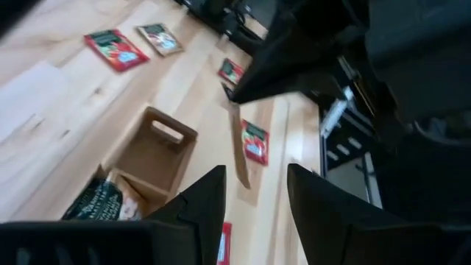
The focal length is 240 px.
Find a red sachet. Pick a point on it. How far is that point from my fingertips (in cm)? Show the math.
Where the fingertips would meet: at (259, 176), depth ≈ 11.0 cm
Red sachet: at (107, 41), depth ≈ 36.8 cm
Ahead = object depth - fingertip depth = 36.8 - 11.0 = 25.8 cm
Right of the fingertips ≈ -21.3 cm
Down from the fingertips ≈ -16.4 cm
Total distance = sqrt(ahead^2 + right^2 + down^2) = sqrt(25.8^2 + (-21.3)^2 + (-16.4)^2) = 37.3 cm
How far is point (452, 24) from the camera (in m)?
0.08
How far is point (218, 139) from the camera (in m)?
0.40
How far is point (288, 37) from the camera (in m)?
0.14
